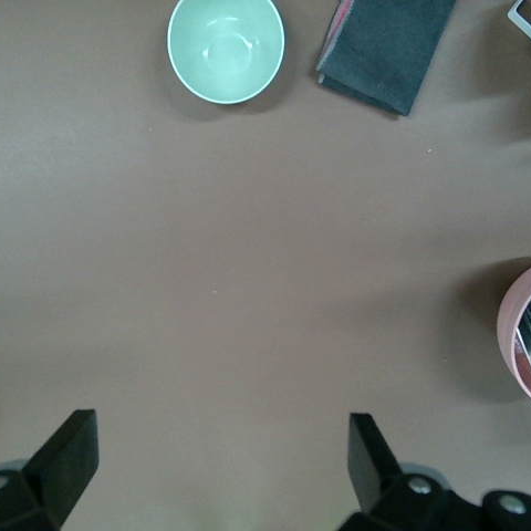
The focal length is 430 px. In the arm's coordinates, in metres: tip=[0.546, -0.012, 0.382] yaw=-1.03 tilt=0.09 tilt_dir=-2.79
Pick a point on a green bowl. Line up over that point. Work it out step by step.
Green bowl: at (226, 43)
Spot straight below the gripper: (248, 254)
Gap right in the picture ~ -0.021 m
Gap up in the picture ~ 0.243 m
Picture right, in the arm's axes = (cos(yaw), sin(yaw)) = (cos(-1.03), sin(-1.03)) = (0.515, -0.857)
Picture up, in the arm's axes = (-sin(yaw), cos(yaw)) = (0.857, 0.515)
Move = gap right * picture right + gap up * picture up = -0.021 * (0.515, -0.857) + 0.243 * (0.857, 0.515) = (0.197, 0.143) m
Target = tip + move = (0.546, -0.012) + (0.197, 0.143) = (0.743, 0.131) m
Length of the move = sqrt(0.197**2 + 0.143**2) = 0.243 m
Lined up before moving (within 0.02 m)? 0.243 >= 0.02, so no
